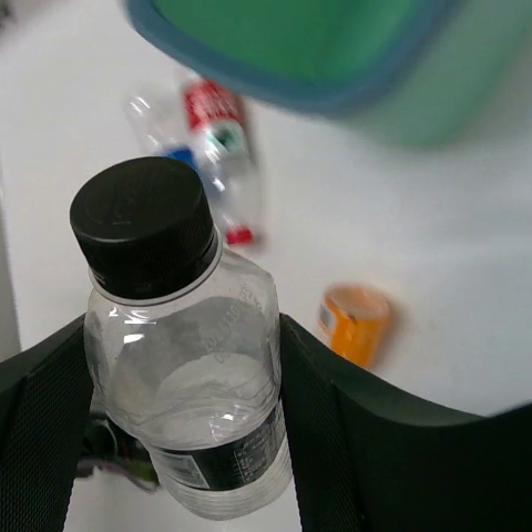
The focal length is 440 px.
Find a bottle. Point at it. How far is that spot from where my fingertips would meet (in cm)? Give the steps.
Where the fingertips would meet: at (189, 321), depth ≈ 14.9 cm
Bottle: at (181, 327), depth ≈ 10.5 cm
Forward = object depth − fingertip depth = 10.5 − 14.9 = -4.4 cm
Right of the fingertips ≈ 0.0 cm
Down from the fingertips ≈ -0.3 cm
Distance = √(forward² + right² + down²) = √((-4.4)² + 0.0² + (-0.3)²) = 4.4 cm
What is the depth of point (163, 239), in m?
0.092
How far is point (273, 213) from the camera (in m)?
0.508
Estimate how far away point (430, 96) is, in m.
0.398
